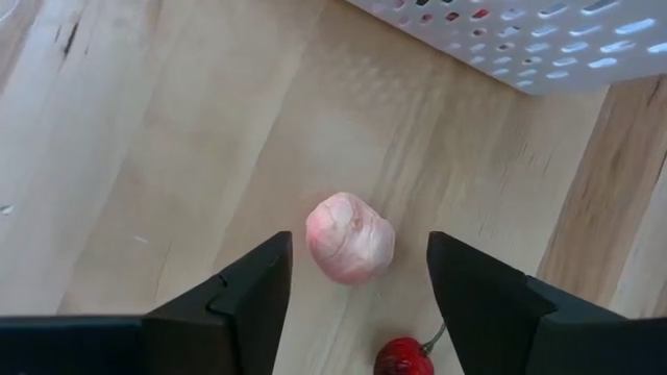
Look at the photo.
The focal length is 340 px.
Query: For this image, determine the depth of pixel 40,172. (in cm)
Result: Estimated at 11.9 centimetres.
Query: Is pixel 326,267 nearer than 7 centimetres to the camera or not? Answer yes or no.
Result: no
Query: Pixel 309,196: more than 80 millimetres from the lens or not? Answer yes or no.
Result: yes
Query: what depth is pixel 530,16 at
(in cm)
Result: Roughly 9.3 centimetres from the viewpoint.
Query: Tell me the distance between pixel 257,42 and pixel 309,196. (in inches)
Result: They're about 2.5 inches apart.
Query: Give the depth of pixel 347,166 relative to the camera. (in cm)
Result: 13.7 centimetres or so.
